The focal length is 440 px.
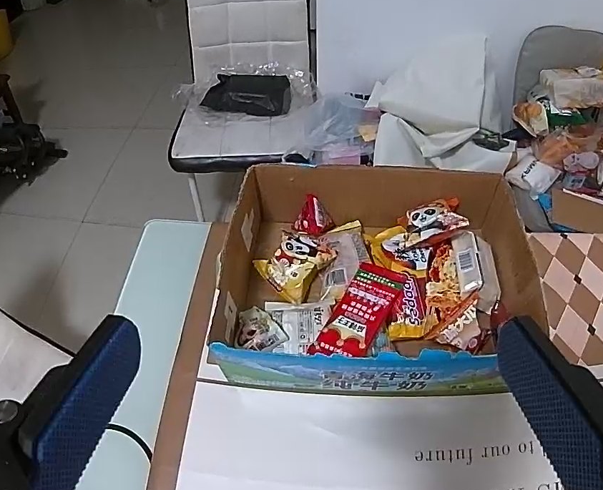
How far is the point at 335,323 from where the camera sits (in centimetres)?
48.3

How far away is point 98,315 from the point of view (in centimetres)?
133.6

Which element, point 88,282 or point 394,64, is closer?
point 394,64

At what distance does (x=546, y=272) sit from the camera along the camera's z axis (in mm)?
556

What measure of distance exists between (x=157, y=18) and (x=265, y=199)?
9.319ft

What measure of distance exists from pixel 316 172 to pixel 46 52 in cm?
304.1

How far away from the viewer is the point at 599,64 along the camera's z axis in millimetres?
967

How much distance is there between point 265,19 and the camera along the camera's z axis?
124.3 cm

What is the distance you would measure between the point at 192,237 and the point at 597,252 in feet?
2.020

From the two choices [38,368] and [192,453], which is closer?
[192,453]

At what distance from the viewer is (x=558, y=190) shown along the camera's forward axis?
1008 mm

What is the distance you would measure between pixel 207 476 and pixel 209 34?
4.157 ft

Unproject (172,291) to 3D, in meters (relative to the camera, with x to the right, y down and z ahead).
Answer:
(-0.172, 0.065, 0.569)

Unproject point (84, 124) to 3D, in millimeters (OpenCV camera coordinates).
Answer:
(-1117, -586, 1993)

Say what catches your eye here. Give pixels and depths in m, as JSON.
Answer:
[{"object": "red pack", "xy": [360, 312], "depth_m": 0.487}, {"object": "white chair", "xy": [242, 56], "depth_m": 1.322}, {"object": "open cardboard box", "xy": [242, 234], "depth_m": 0.533}]

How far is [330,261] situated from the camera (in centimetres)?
54.0

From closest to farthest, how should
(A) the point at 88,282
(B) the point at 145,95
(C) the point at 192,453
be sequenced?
(C) the point at 192,453 < (A) the point at 88,282 < (B) the point at 145,95

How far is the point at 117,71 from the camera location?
2.309 metres
